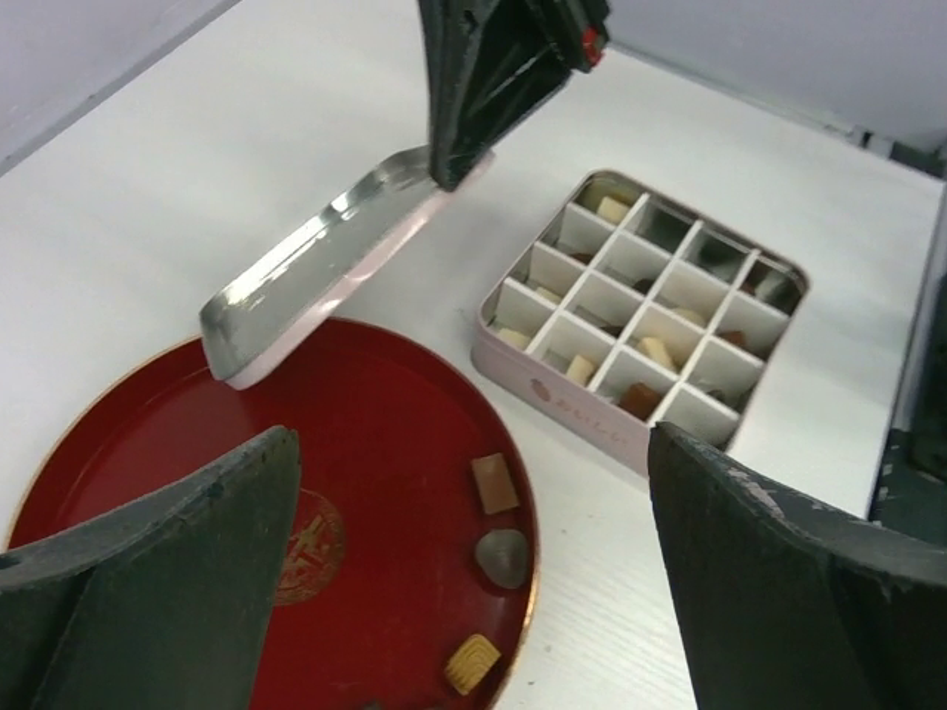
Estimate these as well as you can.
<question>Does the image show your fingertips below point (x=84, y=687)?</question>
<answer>no</answer>
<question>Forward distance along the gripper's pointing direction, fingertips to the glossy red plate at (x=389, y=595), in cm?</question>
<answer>~5.0 centimeters</answer>
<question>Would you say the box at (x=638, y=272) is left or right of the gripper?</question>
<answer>right</answer>
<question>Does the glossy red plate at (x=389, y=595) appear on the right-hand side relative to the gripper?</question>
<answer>no</answer>
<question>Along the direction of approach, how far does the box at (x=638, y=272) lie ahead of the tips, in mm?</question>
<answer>~268 millimeters</answer>
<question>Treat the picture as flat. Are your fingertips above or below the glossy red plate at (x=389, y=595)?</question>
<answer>above</answer>
